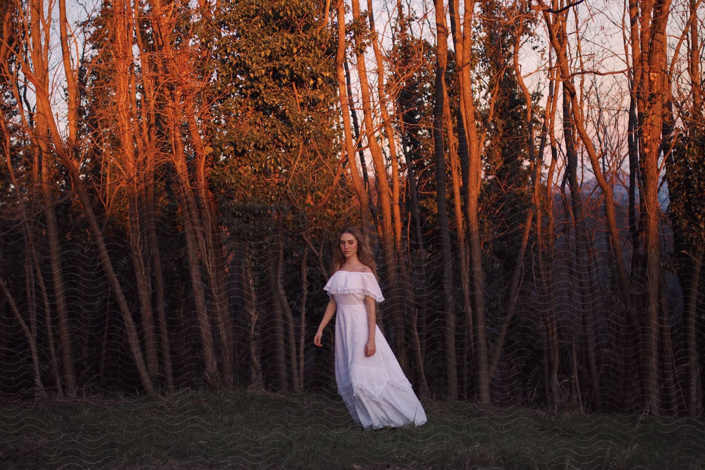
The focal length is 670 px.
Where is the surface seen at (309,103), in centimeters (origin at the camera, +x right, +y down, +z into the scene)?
(-51, -154, 778)

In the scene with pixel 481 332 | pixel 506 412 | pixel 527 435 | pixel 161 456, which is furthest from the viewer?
pixel 481 332

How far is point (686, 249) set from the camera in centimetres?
675

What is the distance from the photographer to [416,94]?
905 cm

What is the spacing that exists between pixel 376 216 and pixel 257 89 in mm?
2117

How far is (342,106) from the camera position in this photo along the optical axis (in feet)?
23.8

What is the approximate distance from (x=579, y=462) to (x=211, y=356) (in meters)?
4.24

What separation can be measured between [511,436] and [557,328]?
4063 millimetres

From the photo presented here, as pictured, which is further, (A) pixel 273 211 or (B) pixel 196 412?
(A) pixel 273 211

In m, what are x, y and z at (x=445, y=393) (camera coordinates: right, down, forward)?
(1.17, 1.98, 8.34)

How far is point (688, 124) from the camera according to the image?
6605 mm

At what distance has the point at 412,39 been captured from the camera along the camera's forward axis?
8.95 m

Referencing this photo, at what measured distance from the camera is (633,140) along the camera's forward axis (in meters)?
7.72

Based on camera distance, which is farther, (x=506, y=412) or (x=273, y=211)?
(x=273, y=211)

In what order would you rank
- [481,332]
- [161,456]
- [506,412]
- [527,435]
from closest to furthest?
[161,456] < [527,435] < [506,412] < [481,332]

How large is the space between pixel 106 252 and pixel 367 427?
3.81 meters

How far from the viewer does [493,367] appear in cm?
787

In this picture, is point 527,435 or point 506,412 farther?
point 506,412

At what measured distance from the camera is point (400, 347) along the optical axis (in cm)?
759

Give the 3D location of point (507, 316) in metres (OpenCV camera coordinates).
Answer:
(1.87, 0.98, 8.00)

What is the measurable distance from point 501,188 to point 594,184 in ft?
3.68

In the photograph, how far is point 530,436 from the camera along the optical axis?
4578 millimetres

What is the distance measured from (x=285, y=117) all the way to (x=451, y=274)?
8.59 ft
